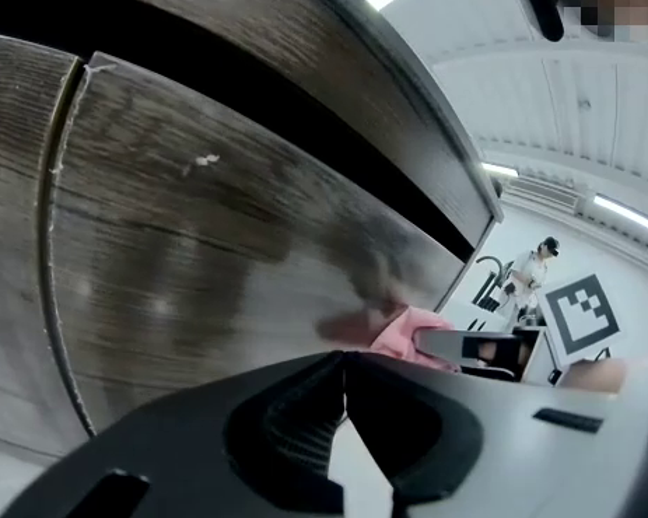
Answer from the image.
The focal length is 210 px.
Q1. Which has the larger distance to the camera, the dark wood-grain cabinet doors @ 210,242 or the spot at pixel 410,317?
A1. Depth comparison of the dark wood-grain cabinet doors @ 210,242 and the spot at pixel 410,317: the farther is the spot at pixel 410,317.

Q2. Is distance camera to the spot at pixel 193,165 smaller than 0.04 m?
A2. no

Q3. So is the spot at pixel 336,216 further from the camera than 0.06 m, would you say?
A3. yes

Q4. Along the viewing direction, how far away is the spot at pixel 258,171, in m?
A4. The camera is separated from the spot at pixel 258,171 by 0.099 m.

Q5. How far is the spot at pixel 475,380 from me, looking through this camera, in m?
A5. The distance between the lens and the spot at pixel 475,380 is 0.064 m.

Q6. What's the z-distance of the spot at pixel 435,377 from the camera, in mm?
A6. The camera sees the spot at pixel 435,377 at a depth of 72 mm.

